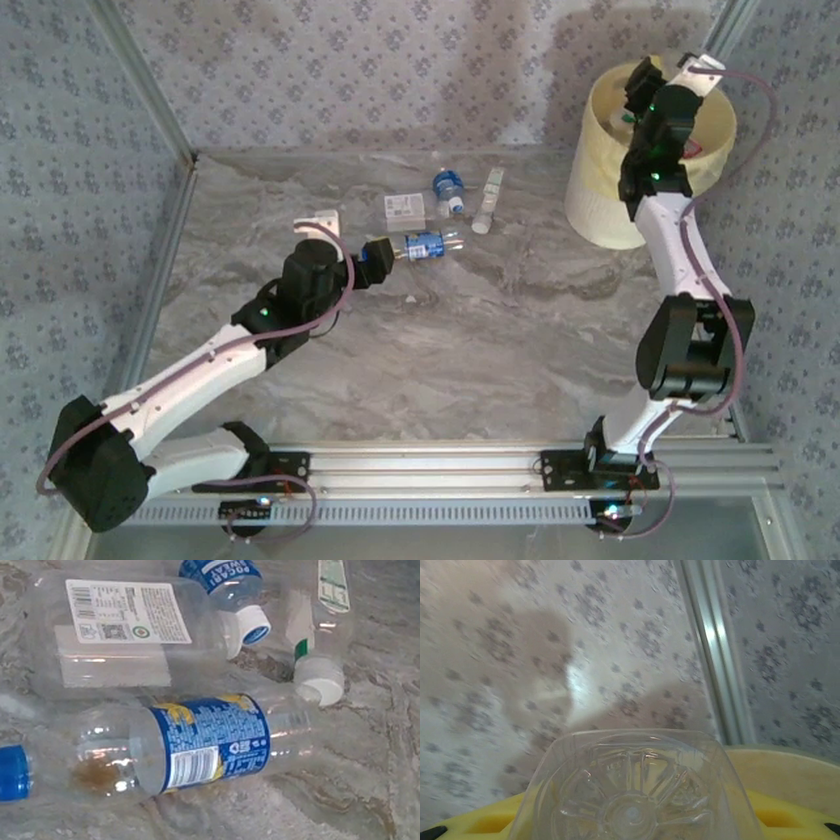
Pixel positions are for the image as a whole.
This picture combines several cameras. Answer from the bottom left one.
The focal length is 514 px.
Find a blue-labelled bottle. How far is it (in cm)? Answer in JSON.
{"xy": [172, 747], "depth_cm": 30.6}
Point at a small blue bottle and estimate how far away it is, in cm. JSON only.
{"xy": [220, 574], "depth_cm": 42.8}
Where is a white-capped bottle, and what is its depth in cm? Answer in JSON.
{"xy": [322, 627], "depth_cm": 44.6}
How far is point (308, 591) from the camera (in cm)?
46.4
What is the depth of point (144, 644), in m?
0.35
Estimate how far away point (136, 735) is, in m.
0.31
